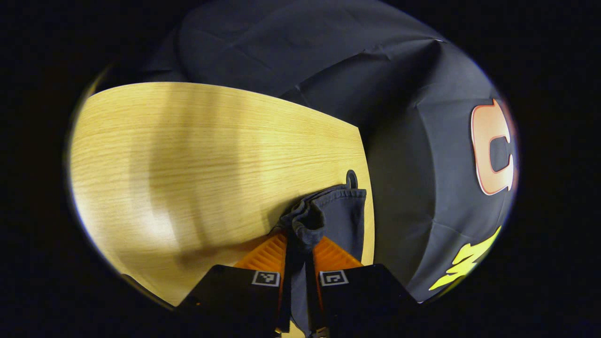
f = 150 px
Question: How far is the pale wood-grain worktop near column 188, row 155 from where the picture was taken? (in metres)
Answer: about 0.102 metres

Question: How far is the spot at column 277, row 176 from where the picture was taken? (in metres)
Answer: about 0.170 metres

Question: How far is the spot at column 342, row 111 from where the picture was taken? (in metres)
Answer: about 0.427 metres

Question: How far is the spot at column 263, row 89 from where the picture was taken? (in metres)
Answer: about 0.461 metres

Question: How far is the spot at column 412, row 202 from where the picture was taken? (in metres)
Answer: about 0.302 metres

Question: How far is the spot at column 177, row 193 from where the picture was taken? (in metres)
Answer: about 0.092 metres

